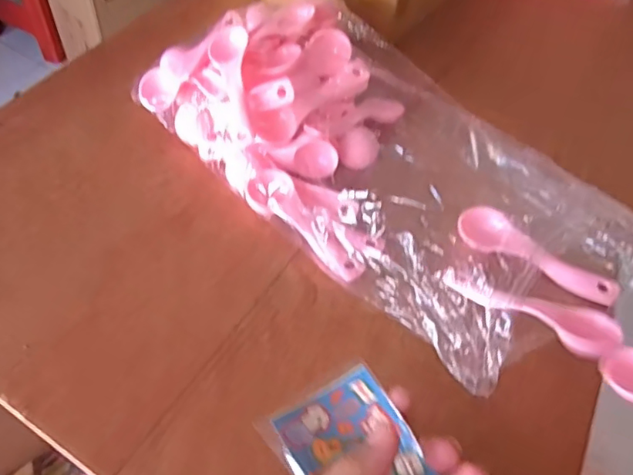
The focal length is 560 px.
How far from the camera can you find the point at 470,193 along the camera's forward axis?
0.450m

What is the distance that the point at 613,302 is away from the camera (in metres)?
0.391

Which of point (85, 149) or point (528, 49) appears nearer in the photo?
point (85, 149)

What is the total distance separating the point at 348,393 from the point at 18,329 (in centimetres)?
22.5

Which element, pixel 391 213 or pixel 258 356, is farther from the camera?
pixel 258 356

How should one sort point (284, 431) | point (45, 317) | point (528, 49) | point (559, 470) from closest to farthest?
point (284, 431) → point (559, 470) → point (45, 317) → point (528, 49)

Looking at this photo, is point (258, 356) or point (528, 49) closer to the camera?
point (258, 356)

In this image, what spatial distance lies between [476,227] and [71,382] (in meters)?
0.296

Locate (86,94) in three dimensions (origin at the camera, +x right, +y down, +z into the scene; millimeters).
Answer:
(-217, -135, 515)

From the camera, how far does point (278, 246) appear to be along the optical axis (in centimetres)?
41.3

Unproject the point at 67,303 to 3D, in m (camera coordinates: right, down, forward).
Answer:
(-0.172, 0.046, 0.376)

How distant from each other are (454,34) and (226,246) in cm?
37.1

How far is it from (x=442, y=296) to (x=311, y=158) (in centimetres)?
19.5

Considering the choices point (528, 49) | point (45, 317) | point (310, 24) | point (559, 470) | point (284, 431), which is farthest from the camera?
point (528, 49)

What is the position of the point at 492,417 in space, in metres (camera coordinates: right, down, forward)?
(0.104, 0.107, 0.339)

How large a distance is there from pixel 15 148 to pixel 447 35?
451 mm

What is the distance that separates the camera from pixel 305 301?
385 millimetres

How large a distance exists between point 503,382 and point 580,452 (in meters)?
0.053

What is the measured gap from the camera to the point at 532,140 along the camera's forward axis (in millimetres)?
512

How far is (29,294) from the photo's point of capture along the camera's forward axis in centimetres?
38.2

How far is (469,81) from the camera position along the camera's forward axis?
22.55 inches

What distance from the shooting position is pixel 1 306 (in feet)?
1.236

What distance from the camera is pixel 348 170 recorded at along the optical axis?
466 mm
